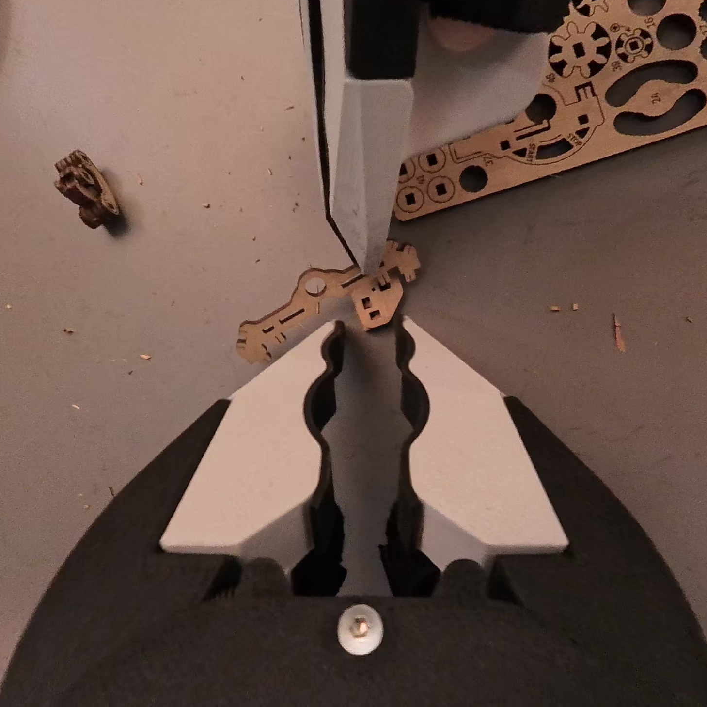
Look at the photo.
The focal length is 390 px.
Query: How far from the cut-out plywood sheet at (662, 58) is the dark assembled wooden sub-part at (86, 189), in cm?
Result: 22.5 centimetres.
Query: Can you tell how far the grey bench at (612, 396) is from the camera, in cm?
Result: 14.0 centimetres.
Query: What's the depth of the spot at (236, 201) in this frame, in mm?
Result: 168 millimetres.
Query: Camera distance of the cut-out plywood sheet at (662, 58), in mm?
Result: 137 millimetres.
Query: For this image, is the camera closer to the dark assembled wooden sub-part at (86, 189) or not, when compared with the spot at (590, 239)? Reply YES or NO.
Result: NO.
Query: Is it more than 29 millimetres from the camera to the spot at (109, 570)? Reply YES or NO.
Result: YES.
